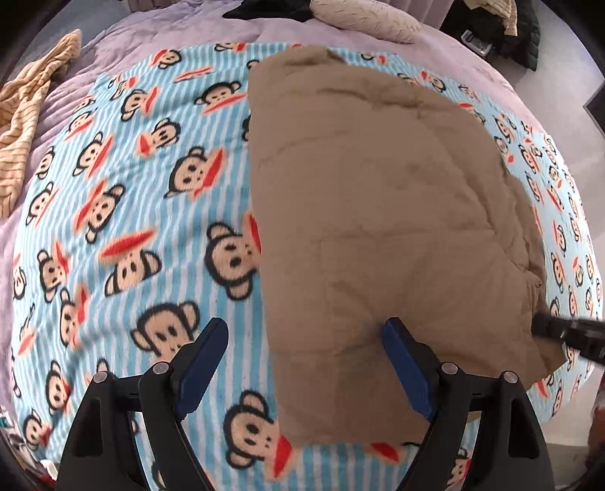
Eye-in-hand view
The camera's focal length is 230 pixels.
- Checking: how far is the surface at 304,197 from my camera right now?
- ~129 millimetres
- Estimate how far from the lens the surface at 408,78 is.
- ~335 millimetres
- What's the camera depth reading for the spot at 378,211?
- ~120 millimetres
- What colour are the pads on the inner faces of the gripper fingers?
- Dark blue
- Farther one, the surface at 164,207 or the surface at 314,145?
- the surface at 164,207
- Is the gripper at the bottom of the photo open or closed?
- The gripper is open, with a wide gap between its fingers.
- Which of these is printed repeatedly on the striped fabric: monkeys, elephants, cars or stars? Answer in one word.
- Monkeys
